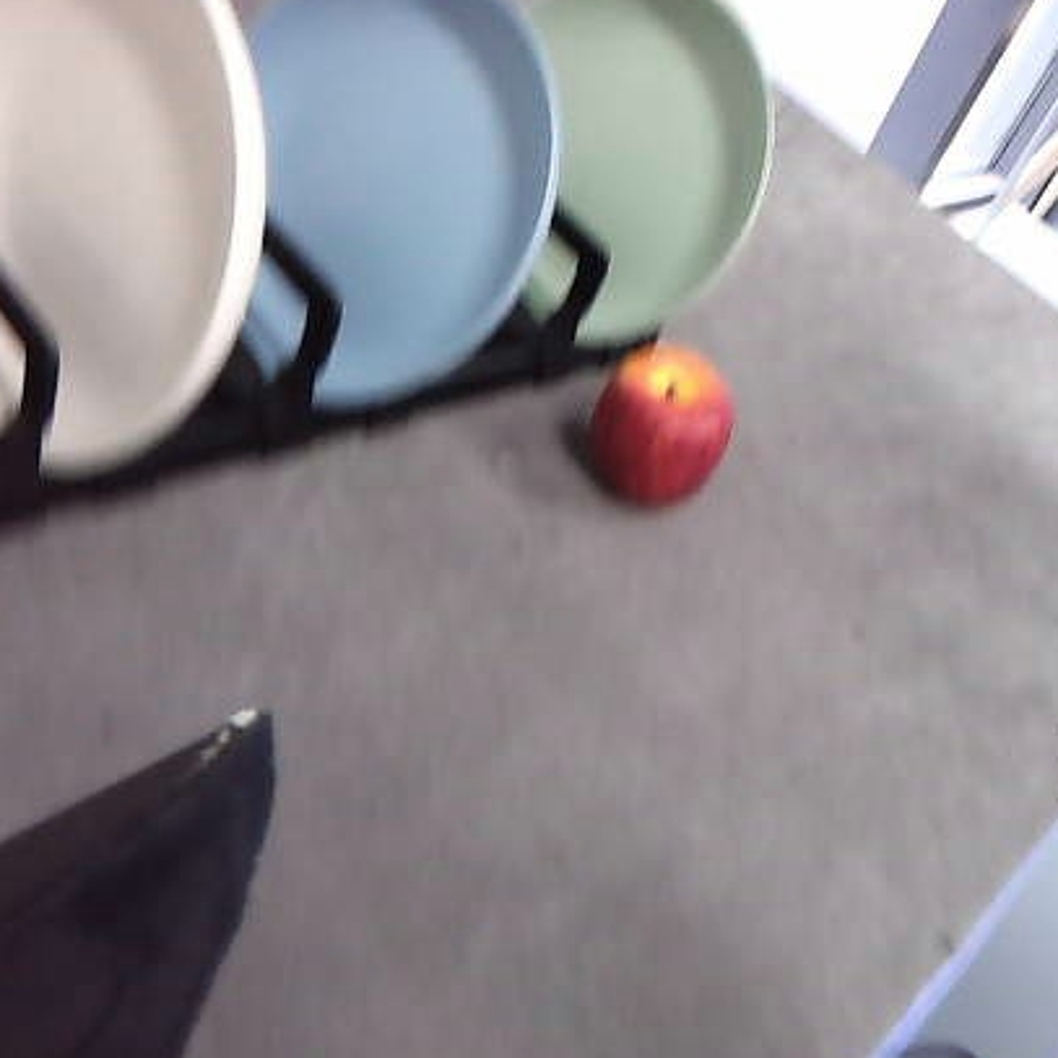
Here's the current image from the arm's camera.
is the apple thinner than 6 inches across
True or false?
True.
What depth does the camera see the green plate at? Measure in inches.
25.4 inches.
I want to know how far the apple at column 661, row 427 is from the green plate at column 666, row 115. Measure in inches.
7.6 inches.
